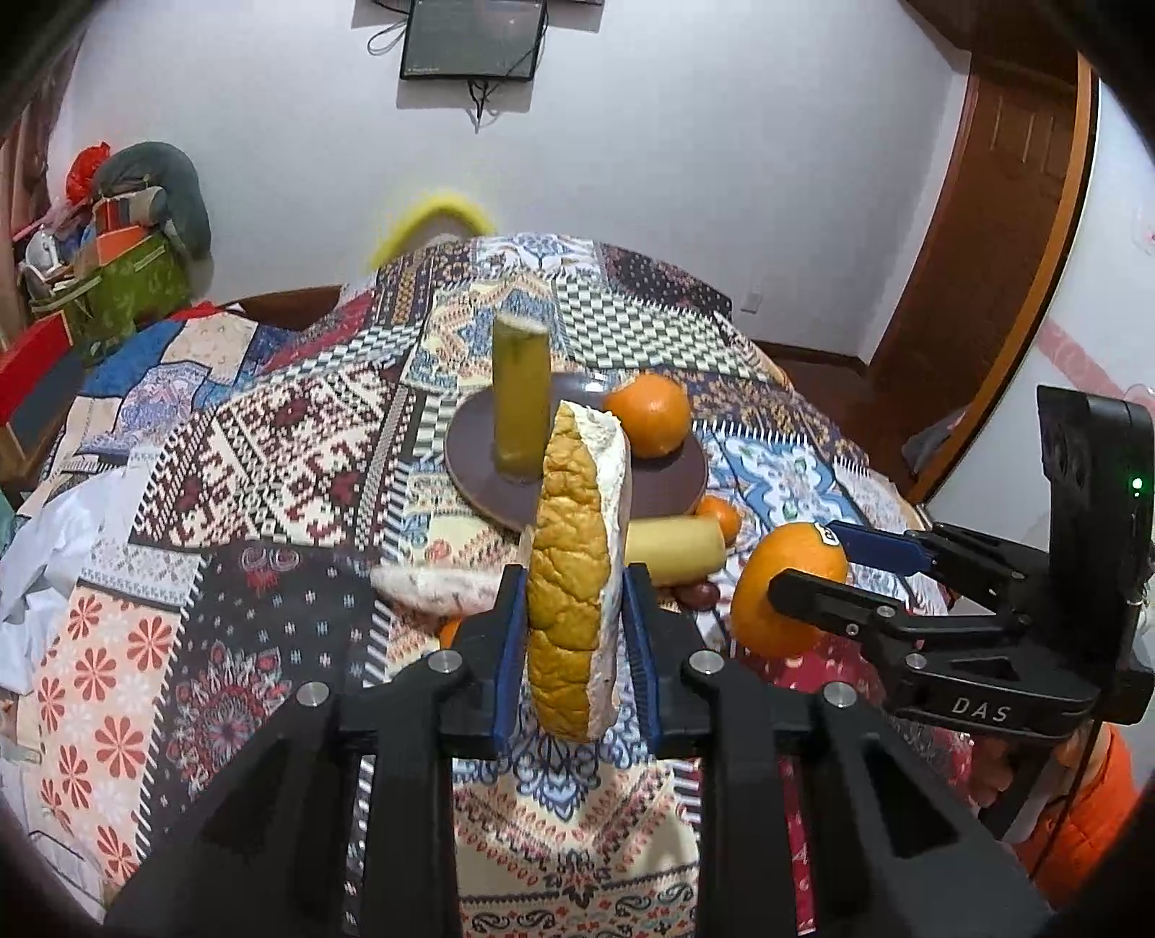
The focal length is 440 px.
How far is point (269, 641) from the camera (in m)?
0.18
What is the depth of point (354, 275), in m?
1.28
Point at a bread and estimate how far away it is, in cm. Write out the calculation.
Location: (574, 571)
Edges: (528, 569), (621, 576)
Size in the image = √((621 - 528)² + (576 - 569)²) = 93 px
Physical size ≈ 2.4 cm
Depth = focal length · physical size / size in the image = 440 · 2.4 / 93 = 11.4 cm
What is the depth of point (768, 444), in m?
0.40
